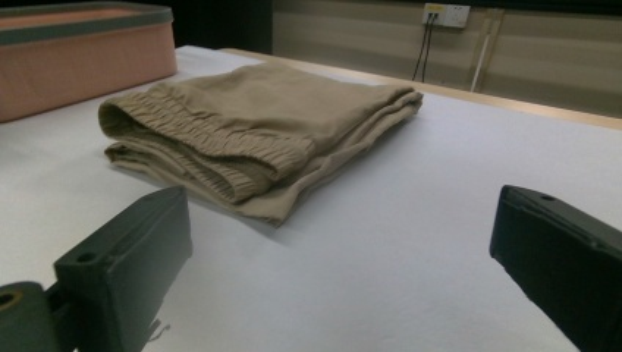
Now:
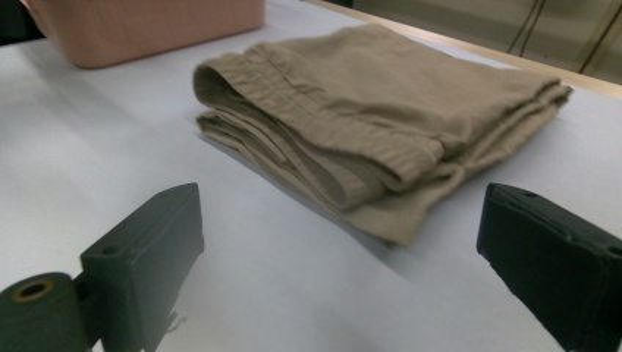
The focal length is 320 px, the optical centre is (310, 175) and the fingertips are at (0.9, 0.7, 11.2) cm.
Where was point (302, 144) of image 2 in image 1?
[199, 157]
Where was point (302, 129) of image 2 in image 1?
[197, 144]
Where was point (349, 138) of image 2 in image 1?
[237, 146]
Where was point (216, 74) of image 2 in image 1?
[119, 110]
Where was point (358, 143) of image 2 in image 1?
[242, 147]
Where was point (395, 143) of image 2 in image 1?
[273, 144]
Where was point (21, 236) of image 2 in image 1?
out of view
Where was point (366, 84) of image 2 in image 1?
[260, 107]
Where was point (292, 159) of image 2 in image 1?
[191, 170]
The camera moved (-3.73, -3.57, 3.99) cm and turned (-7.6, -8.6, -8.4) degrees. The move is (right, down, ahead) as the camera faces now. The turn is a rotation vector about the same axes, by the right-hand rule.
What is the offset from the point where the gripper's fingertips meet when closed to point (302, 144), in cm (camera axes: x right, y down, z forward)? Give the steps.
Match in image 1: (199, 157)
Lens distortion: small
Without the rotation = (199, 157) rotated by (7.6, 8.6, 8.4) degrees = (256, 103)
Shift in x = 256 - 302 = -46 px
Pixels from centre = 256 - 310 = -54 px
Depth = (focal length × move right - pixels from centre × move ahead) / shift = (320 × (-3.73) - (-54) × 3.99) / (-46) = (-1193.6 - (-215.46)) / (-46) = -978.14 / (-46) = 21.3 cm
Right of the camera = (x - centre x) × depth / focal length = (302 - 310) × 21.3 / 320 = -0.5 cm
Down from the camera = (y - centre y) × depth / focal length = (144 - 175) × 21.3 / 320 = -2.1 cm
From the fingertips = (right, down, depth) - fingertips = (-0.5, -2.1, 21.3) - (0.9, 0.7, 11.2) = (-1.4, -2.8, 10.1) cm
Between the fingers? no
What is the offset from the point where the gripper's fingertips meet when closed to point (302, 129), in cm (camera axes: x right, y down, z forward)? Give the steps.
Match in image 1: (197, 144)
Lens distortion: small
Without the rotation = (197, 144) rotated by (7.6, 8.6, 8.4) degrees = (255, 90)
Shift in x = 255 - 302 = -47 px
Pixels from centre = 255 - 310 = -55 px
Depth = (focal length × move right - pixels from centre × move ahead) / shift = (320 × (-3.73) - (-55) × 3.99) / (-47) = (-1193.6 - (-219.45)) / (-47) = -974.15 / (-47) = 20.7 cm
Right of the camera = (x - centre x) × depth / focal length = (302 - 310) × 20.7 / 320 = -0.5 cm
Down from the camera = (y - centre y) × depth / focal length = (129 - 175) × 20.7 / 320 = -3.0 cm
From the fingertips = (right, down, depth) - fingertips = (-0.5, -3.0, 20.7) - (0.9, 0.7, 11.2) = (-1.4, -3.7, 9.5) cm
Between the fingers? no
